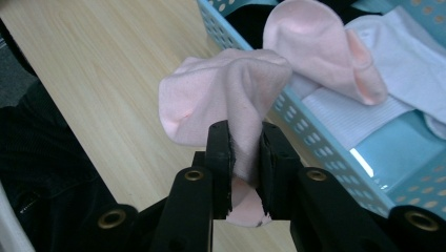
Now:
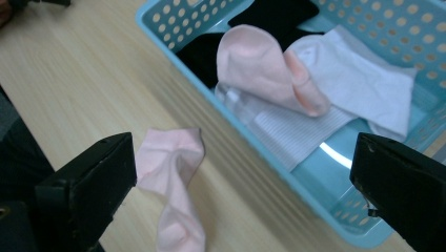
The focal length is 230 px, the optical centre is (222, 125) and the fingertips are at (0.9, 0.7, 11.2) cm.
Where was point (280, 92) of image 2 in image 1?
[337, 76]
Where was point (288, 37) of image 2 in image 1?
[344, 15]
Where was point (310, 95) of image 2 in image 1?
[371, 81]
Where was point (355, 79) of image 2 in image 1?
[416, 67]
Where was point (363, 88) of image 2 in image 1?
[425, 78]
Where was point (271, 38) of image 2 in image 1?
[334, 14]
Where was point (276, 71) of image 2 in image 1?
[336, 52]
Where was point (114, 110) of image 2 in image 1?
[144, 82]
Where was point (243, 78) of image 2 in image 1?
[295, 56]
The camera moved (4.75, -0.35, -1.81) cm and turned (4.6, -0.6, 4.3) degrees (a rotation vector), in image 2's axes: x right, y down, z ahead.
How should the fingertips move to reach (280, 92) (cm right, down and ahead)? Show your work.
In image 1: (337, 76)
Lens distortion: small
Without the rotation = (337, 76) rotated by (-4.6, 0.6, -4.3) degrees = (335, 86)
Shift in x = 335 - 280 = 55 px
Pixels from centre = 335 - 222 = 113 px
Depth = (focal length · move right - pixels from centre · move ahead) / shift = (230 · 4.75 - 113 · (-1.81)) / 55 = (1092.5 - (-204.53)) / 55 = 1297.03 / 55 = 23.6 cm
Right of the camera = (x - centre x) · depth / focal length = (280 - 222) · 23.6 / 230 = 6.0 cm
Down from the camera = (y - centre y) · depth / focal length = (92 - 125) · 23.6 / 230 = -3.4 cm
From the fingertips = (right, down, depth) - fingertips = (6.0, -3.4, 23.6) - (0.9, 0.7, 11.2) = (5.1, -4.1, 12.4) cm
Between the fingers? no
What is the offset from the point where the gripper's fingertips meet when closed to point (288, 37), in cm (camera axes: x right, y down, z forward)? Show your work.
In image 1: (344, 15)
Lens distortion: small
Without the rotation = (344, 15) rotated by (-4.6, 0.6, -4.3) degrees = (335, 28)
Shift in x = 335 - 288 = 47 px
Pixels from centre = 335 - 222 = 113 px
Depth = (focal length · move right - pixels from centre · move ahead) / shift = (230 · 4.75 - 113 · (-1.81)) / 47 = (1092.5 - (-204.53)) / 47 = 1297.03 / 47 = 27.6 cm
Right of the camera ≈ 8.0 cm
Down from the camera ≈ -10.8 cm
From the fingertips = (right, down, depth) - fingertips = (8.0, -10.8, 27.6) - (0.9, 0.7, 11.2) = (7.1, -11.5, 16.4) cm
Between the fingers? no
